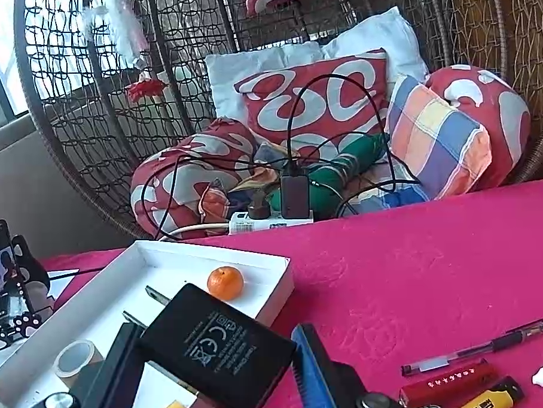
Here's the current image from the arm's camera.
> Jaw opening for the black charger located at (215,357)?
Roughly 2.8 cm.
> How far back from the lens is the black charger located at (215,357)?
Somewhere near 10.8 cm.
